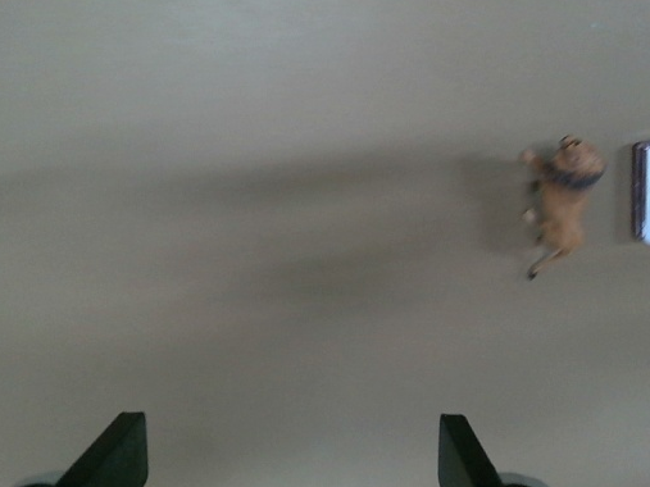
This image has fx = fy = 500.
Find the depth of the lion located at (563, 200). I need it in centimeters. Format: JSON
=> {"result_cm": 36.9}
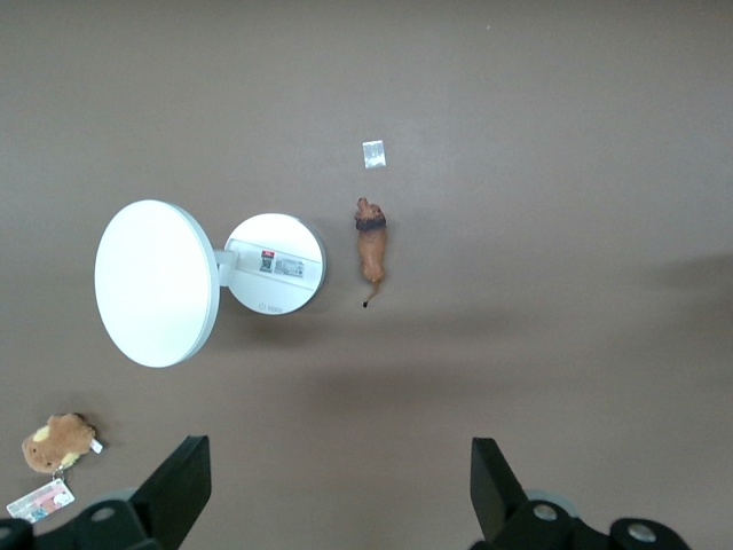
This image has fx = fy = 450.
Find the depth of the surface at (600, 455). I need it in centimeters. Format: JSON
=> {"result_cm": 55.9}
